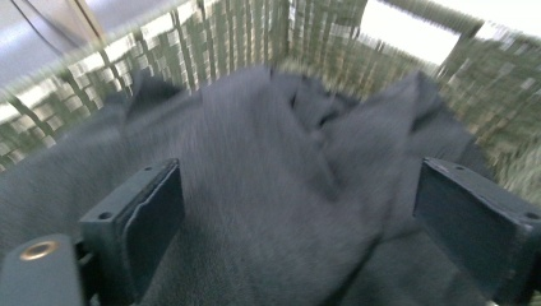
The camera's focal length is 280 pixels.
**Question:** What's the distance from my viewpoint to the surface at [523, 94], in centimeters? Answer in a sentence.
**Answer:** The surface at [523, 94] is at a depth of 20.3 centimeters.

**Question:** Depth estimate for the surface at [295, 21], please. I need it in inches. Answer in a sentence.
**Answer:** From the lens, the surface at [295, 21] is about 11.9 inches away.

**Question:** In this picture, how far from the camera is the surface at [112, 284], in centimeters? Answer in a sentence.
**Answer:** The distance from the camera to the surface at [112, 284] is 6.1 centimeters.

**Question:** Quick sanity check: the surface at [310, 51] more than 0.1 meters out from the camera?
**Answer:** yes

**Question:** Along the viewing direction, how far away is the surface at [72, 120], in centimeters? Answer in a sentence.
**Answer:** In this image, the depth of the surface at [72, 120] is roughly 18.7 centimeters.

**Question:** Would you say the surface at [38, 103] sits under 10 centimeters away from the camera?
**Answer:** no

